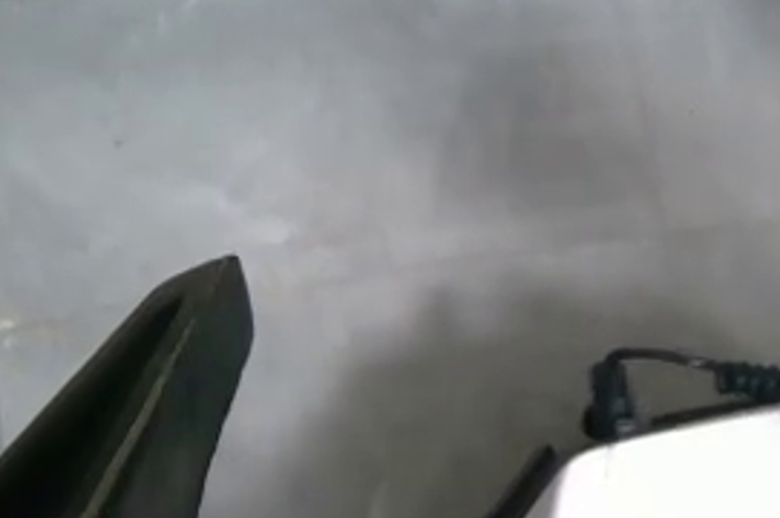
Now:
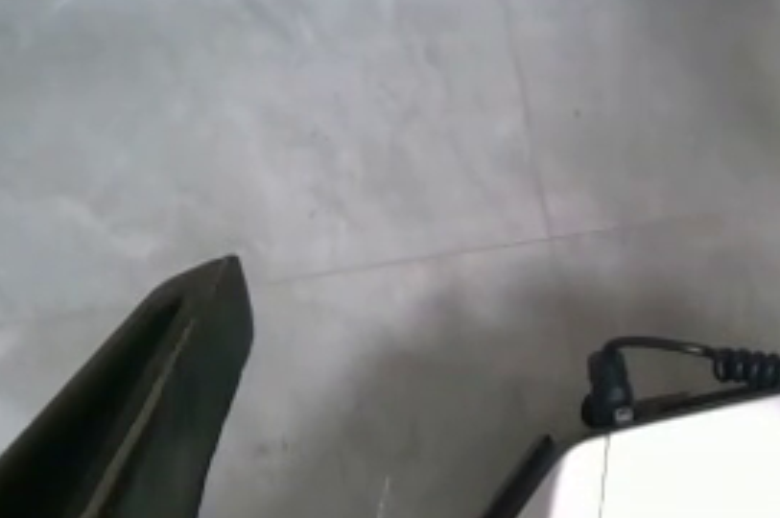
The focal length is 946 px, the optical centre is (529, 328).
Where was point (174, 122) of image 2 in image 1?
[306, 113]
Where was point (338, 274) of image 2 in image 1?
[460, 264]
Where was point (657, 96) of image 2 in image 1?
[763, 96]
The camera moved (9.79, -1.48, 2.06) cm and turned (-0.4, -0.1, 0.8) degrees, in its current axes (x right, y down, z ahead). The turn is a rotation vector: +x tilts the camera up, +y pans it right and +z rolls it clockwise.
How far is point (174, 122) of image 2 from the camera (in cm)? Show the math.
Match in image 1: (306, 113)
Lens distortion: small
Without the rotation = (306, 113) rotated by (0.4, 0.1, -0.8) degrees = (304, 109)
Parallax in x = 304 - 174 = 130 px
Pixels from centre = 304 - 529 = -225 px
Depth = (focal length * move right - pixels from centre * move ahead) / parallax = (946 * 9.79 - (-225) * 2.06) / 130 = (9261.34 - (-463.5)) / 130 = 9724.84 / 130 = 74.8 cm
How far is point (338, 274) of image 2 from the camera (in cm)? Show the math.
Match in image 1: (460, 264)
Lens distortion: small
Without the rotation = (460, 264) rotated by (0.4, 0.1, -0.8) degrees = (461, 258)
Parallax in x = 461 - 338 = 123 px
Pixels from centre = 461 - 529 = -68 px
Depth = (focal length * move right - pixels from centre * move ahead) / parallax = (946 * 9.79 - (-68) * 2.06) / 123 = (9261.34 - (-140.08)) / 123 = 9401.42 / 123 = 76.4 cm
